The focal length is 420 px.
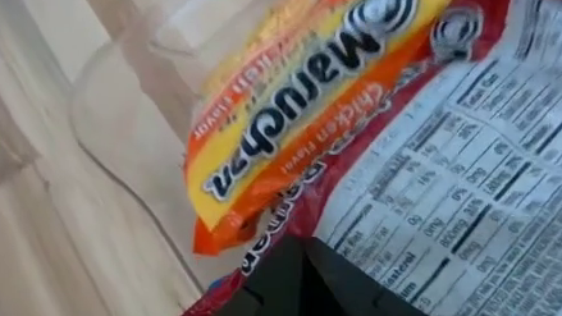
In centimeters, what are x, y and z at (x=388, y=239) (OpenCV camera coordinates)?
(2.6, 2.0, 10.2)

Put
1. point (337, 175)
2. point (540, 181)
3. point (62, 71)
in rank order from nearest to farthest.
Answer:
point (540, 181) < point (337, 175) < point (62, 71)

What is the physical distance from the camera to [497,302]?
8.9 centimetres

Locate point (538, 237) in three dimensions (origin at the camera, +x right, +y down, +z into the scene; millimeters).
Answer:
(55, 17, 90)

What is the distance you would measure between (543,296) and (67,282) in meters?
0.269

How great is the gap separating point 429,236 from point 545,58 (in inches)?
2.14

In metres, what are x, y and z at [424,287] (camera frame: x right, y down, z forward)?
(0.033, 0.030, 0.095)

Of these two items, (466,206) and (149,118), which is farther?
(149,118)

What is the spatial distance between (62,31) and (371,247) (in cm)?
31.3

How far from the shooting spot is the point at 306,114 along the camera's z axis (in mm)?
147

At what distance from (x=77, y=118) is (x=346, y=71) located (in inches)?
8.97

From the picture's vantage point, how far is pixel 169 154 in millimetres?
273

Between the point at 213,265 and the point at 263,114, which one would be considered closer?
the point at 263,114

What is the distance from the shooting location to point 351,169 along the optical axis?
11.4 cm

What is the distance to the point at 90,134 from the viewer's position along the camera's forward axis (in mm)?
289

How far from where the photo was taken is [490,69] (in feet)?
0.363

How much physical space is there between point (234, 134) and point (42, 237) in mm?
199

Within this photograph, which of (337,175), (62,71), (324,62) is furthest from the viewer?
(62,71)

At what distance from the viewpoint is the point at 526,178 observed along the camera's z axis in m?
0.096

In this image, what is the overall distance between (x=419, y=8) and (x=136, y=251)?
214 millimetres

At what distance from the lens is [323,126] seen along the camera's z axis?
0.475 ft

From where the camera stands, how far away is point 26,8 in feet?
1.091

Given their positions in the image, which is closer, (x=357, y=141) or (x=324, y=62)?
(x=357, y=141)
